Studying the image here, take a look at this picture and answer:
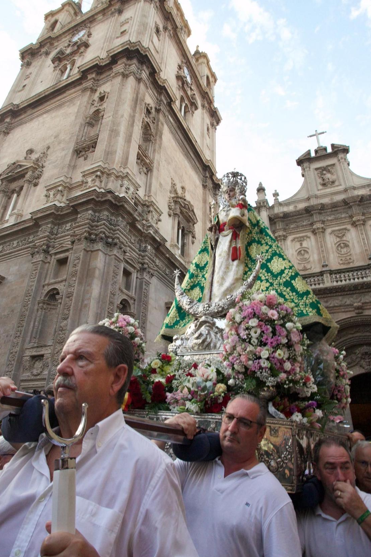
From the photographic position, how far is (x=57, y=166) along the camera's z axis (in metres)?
15.3

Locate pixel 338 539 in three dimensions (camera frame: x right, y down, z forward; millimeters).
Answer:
(954, 1618, 2280)

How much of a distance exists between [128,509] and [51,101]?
21.3 meters

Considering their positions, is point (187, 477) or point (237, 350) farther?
point (237, 350)

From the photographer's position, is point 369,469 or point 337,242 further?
point 337,242

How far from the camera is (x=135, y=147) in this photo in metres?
14.8

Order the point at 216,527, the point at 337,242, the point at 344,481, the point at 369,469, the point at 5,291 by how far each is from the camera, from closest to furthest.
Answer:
the point at 216,527 → the point at 344,481 → the point at 369,469 → the point at 5,291 → the point at 337,242

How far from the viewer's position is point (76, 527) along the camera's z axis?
48.3 inches

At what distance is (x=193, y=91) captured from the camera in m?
23.2

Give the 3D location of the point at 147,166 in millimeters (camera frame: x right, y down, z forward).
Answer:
(-1706, -4970, 15884)

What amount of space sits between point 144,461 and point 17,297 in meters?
12.3

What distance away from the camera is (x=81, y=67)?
704 inches

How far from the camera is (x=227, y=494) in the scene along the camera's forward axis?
2158 mm

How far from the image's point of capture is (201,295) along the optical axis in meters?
5.50

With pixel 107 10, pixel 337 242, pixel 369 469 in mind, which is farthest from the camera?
pixel 107 10

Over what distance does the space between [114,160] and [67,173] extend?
7.29 feet

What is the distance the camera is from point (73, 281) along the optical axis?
11226 millimetres

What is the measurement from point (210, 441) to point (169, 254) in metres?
13.0

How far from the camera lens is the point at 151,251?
14.0 metres

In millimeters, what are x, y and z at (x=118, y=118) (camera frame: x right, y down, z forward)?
(-2776, -6690, 14841)

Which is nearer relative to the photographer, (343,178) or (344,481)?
(344,481)

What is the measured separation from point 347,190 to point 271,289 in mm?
15561

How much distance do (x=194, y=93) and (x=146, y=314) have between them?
16988 millimetres
